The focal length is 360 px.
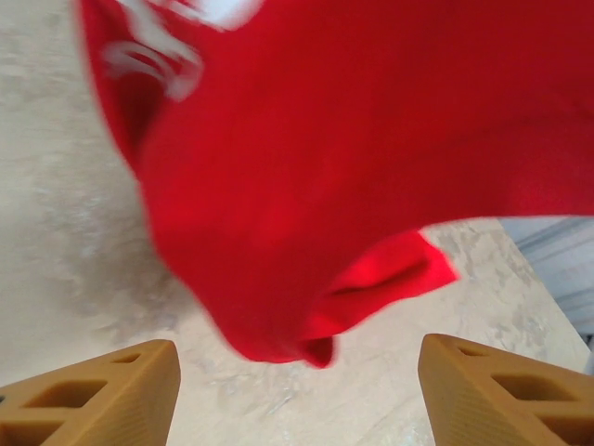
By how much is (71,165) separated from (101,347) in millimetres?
142

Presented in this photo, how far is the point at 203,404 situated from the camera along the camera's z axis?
9.68 inches

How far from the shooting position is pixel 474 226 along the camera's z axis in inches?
22.10

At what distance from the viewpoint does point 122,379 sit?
70mm

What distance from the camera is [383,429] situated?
0.308 meters

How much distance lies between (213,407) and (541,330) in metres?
0.490

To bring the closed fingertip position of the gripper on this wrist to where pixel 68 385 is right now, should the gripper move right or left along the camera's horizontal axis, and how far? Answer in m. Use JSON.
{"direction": "left", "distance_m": 0.046}

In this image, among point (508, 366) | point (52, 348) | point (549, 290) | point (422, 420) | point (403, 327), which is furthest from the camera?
point (549, 290)

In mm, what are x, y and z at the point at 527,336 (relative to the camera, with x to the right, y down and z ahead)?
(319, 158, 488)

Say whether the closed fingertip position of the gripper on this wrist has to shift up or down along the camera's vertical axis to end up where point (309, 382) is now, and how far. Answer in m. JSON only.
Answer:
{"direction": "down", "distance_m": 0.098}

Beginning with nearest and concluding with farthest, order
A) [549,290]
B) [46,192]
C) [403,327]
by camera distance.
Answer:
[46,192]
[403,327]
[549,290]

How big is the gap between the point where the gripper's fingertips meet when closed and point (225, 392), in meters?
0.192

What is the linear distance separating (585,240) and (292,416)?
0.587 m

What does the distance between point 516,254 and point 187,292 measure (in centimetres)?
54.3

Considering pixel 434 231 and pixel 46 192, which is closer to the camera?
pixel 46 192

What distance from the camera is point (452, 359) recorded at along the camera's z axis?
77 mm

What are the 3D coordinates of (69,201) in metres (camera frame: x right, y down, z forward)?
(-0.166, -0.014, 0.266)

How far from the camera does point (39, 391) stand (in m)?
0.067

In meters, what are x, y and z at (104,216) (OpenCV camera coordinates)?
(-0.144, -0.004, 0.274)

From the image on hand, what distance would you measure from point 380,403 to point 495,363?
282 mm

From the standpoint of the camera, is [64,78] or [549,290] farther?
[549,290]

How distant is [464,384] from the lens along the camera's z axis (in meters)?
0.071

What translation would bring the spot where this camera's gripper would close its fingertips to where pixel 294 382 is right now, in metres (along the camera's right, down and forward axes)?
(0.000, 0.095, 0.194)

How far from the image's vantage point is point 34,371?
0.685ft

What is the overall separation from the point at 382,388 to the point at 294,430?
100 millimetres

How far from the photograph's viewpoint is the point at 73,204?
0.874 feet

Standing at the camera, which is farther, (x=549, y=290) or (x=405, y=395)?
(x=549, y=290)
